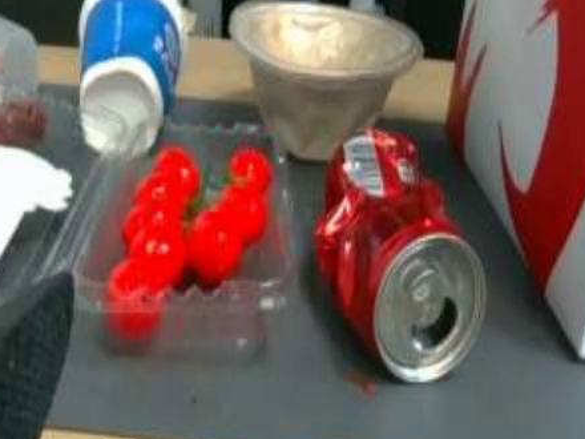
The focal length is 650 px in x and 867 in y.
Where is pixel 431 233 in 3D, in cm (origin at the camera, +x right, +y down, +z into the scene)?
(5.9, 0.5, 27.6)

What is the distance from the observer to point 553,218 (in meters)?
0.34

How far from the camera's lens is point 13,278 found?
31.0 centimetres

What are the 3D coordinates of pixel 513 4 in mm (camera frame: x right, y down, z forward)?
(134, -97, 400)

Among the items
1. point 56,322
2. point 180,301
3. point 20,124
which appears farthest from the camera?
point 20,124

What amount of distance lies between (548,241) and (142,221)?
8.55 inches

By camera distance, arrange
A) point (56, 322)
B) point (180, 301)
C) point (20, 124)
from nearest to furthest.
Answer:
point (56, 322) < point (180, 301) < point (20, 124)

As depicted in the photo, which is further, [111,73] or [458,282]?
[111,73]

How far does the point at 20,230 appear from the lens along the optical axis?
1.136 ft

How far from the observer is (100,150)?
46.8 centimetres

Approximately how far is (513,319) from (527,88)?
0.347ft

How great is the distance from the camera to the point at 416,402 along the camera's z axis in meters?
0.28

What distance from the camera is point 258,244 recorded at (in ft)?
1.15

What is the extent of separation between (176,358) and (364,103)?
0.781ft

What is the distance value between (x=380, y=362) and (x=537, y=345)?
89mm

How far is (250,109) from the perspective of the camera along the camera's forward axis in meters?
0.61

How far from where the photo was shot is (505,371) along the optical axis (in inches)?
11.91

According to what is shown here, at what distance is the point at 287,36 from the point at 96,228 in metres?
0.31

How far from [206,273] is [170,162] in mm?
95

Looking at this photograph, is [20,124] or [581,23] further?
[20,124]

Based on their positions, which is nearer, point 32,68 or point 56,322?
point 56,322

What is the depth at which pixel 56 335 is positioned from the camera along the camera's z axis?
110 millimetres

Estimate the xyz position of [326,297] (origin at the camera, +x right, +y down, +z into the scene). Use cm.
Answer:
(1.8, 3.2, 34.4)
